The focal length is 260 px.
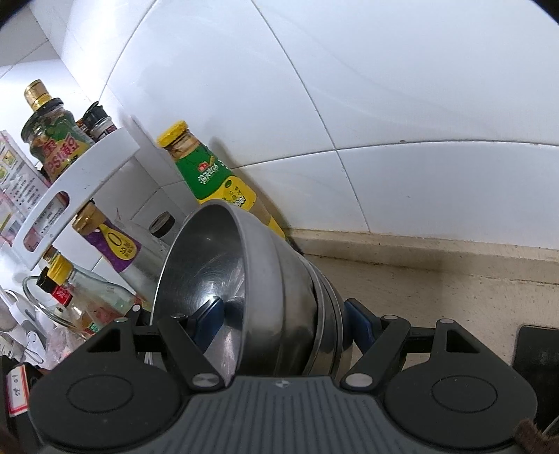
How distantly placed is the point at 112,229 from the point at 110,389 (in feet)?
0.744

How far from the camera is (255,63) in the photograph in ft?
0.660

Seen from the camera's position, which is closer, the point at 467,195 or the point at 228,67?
the point at 467,195

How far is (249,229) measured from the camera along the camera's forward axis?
9.7cm

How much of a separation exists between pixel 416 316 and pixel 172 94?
1.331 ft

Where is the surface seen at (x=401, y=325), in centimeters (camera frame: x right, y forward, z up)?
(4.3, 8.3, -2.9)

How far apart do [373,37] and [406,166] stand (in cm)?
12.1

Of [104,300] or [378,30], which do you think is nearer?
[378,30]

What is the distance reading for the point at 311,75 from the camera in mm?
189

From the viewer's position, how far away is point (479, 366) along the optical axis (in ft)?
0.173

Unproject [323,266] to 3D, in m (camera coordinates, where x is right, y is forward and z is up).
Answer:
(0.060, 0.376, -0.034)

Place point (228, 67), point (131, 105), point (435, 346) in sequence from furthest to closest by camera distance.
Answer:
point (131, 105) → point (228, 67) → point (435, 346)

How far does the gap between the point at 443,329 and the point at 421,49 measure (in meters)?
0.177

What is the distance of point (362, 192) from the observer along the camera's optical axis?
270mm

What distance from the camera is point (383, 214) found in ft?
0.915

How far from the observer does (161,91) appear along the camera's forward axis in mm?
283

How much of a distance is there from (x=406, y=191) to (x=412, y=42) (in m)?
0.148

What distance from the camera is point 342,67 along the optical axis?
0.558 ft

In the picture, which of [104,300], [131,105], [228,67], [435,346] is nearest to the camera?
[435,346]

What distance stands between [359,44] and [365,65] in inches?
0.69

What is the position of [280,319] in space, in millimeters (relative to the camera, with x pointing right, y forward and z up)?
(0, 86, -26)

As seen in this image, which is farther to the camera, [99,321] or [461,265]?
[99,321]

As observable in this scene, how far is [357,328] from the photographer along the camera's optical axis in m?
0.107
